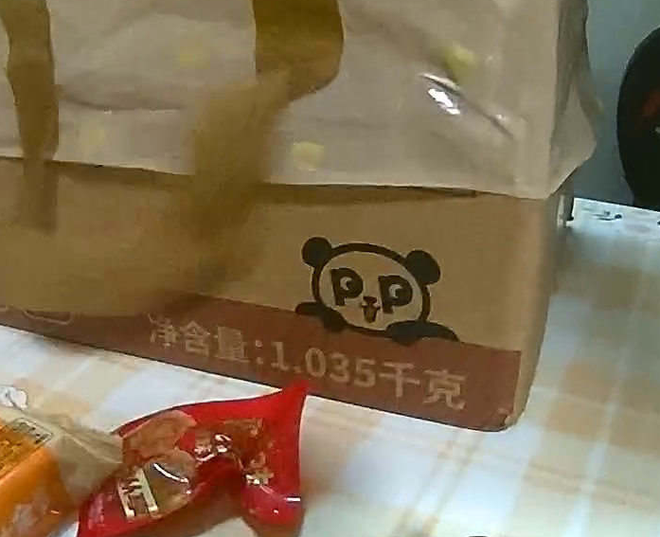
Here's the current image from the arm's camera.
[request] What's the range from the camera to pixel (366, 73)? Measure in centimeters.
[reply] roughly 19.5cm
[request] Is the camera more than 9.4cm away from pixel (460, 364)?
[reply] yes
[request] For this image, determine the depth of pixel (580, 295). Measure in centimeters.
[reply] roughly 32.1cm
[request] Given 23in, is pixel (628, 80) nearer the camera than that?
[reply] no
